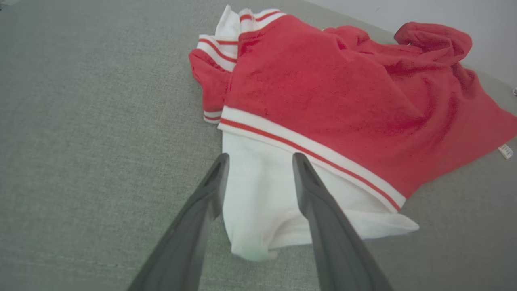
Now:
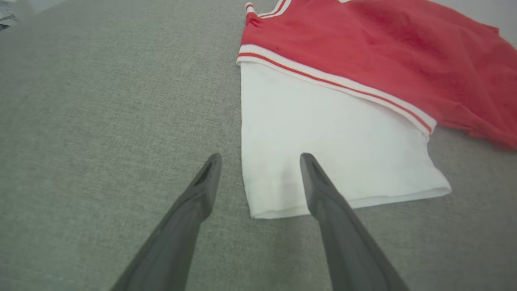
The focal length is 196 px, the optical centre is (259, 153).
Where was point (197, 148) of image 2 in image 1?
[187, 147]
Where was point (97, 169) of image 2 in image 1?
[99, 166]
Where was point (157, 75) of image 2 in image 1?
[148, 80]
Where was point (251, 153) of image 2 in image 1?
[233, 152]
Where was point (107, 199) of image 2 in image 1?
[110, 192]
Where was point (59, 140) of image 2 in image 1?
[61, 141]
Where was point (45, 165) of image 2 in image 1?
[50, 163]
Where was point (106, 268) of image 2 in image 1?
[113, 247]
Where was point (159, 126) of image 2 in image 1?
[152, 128]
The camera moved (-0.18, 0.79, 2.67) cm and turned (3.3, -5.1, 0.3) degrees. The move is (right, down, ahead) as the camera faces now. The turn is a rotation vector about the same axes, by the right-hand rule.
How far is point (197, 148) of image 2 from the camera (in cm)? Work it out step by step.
Same point in image 1: (187, 147)
Lens distortion: small
With the camera's turn undone = (187, 147) rotated by (-3.3, 5.1, -0.3) degrees = (206, 159)
Disparity in y = 159 − 148 = 11 px
Pixels from centre = 159 − 153 = 6 px
Depth = (focal length × move down − pixels from centre × move ahead) / disparity = (196 × 0.79 − 6 × 2.67) / 11 = (154.84 − 16.02) / 11 = 138.82 / 11 = 12.6 cm
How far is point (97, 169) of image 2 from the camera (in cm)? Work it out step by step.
Same point in image 1: (99, 166)
Lens distortion: too large to triangulate
Depth ≈ 11.4 cm
